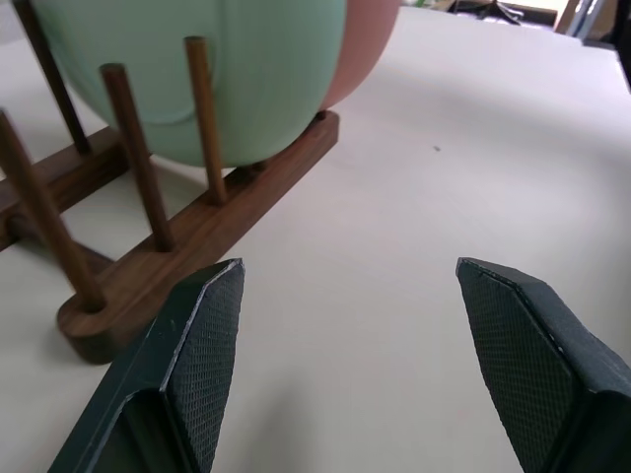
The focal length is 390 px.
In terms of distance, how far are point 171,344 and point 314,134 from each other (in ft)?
0.67

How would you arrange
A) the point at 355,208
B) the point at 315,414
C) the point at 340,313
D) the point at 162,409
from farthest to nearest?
the point at 355,208
the point at 340,313
the point at 315,414
the point at 162,409

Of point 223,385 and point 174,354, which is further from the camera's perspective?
point 223,385

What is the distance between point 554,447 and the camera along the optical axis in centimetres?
6.4

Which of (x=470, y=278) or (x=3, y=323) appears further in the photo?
(x=3, y=323)

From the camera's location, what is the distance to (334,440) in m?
0.13

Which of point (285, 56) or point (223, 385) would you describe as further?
point (285, 56)

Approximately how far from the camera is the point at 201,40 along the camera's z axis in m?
0.14

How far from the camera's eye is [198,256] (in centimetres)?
17.4

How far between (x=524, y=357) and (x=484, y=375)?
0.02 metres

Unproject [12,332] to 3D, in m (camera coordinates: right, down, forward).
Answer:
(-0.122, 0.038, 0.154)

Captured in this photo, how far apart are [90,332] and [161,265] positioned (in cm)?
3.6

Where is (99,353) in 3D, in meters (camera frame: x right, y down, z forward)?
(-0.080, 0.042, 0.142)

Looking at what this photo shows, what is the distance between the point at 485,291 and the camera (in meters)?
0.09

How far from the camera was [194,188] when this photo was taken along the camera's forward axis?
23.2 centimetres

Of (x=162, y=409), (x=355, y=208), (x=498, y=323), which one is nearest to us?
(x=162, y=409)

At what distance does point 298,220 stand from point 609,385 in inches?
6.73

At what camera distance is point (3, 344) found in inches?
5.92

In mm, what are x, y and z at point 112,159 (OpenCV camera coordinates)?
(-120, -48, 228)

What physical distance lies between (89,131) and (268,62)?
18.2cm

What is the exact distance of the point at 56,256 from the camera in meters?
0.12

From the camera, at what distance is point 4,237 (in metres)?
0.18

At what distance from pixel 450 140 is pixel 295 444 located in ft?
0.79
